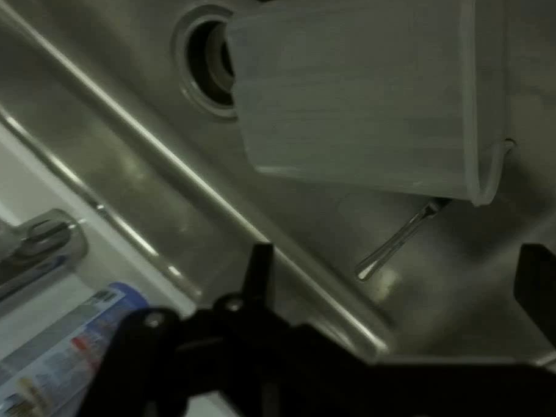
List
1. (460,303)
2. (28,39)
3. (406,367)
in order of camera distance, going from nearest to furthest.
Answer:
(406,367), (460,303), (28,39)

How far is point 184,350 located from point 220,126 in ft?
1.413

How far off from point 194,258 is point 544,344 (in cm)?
34.6

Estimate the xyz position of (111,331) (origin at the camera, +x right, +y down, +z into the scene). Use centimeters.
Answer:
(-15.6, 11.6, 43.4)

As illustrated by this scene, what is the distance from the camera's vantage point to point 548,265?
13.4 cm

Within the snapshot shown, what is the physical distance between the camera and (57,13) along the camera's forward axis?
57.3 centimetres

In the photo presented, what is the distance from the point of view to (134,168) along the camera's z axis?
1.792ft

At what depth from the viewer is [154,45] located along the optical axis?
0.518m

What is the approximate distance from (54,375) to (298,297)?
254mm

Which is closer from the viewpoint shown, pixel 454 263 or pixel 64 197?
pixel 454 263

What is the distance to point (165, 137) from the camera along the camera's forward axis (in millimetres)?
567

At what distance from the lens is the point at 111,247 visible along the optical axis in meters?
0.480

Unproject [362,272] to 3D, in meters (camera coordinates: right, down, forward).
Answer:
(0.095, 0.072, 0.494)

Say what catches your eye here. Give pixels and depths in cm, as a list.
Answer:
- slim metal handle [393, 247]: 45.6 cm

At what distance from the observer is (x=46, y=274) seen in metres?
0.468

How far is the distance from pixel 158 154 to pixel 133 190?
0.063 meters

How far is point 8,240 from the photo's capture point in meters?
0.413

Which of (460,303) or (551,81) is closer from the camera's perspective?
(551,81)
